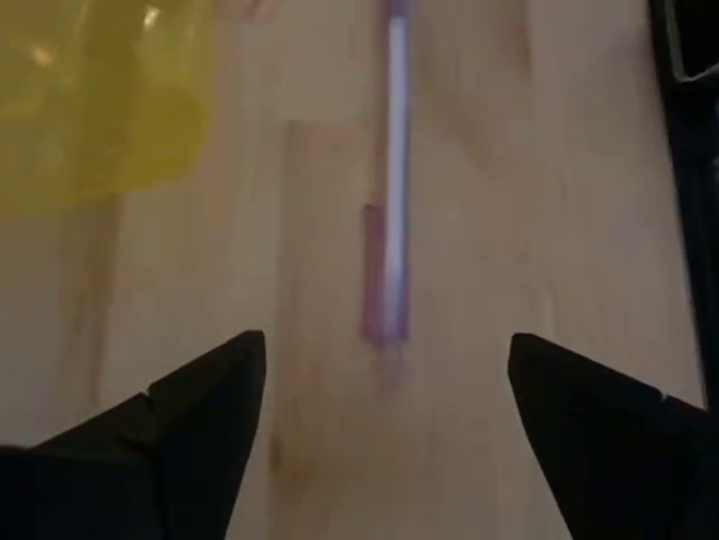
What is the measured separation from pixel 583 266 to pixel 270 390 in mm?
115

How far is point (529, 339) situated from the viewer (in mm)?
101

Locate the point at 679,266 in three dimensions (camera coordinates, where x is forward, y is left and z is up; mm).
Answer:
(181, -118, 1)

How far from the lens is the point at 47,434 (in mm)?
123

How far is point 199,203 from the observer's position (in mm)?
145

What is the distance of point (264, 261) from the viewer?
0.478ft

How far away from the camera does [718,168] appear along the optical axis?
18.3cm

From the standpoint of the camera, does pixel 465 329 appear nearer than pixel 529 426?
No

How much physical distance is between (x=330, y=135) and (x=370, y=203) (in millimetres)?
26

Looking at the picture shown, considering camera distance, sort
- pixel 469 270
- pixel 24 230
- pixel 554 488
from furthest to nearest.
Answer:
1. pixel 469 270
2. pixel 24 230
3. pixel 554 488

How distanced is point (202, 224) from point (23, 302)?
2.05 inches

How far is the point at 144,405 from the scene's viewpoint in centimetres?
6.9

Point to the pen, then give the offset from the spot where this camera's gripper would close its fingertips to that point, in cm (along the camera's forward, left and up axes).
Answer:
(390, 179), offset (5.1, -0.2, 5.0)

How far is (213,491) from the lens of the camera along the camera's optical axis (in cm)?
7.7

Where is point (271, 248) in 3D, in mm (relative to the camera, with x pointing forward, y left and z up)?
(147, 27, 7)

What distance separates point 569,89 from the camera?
18.7 cm

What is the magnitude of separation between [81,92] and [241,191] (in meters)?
0.056

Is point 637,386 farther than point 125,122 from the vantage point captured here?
No
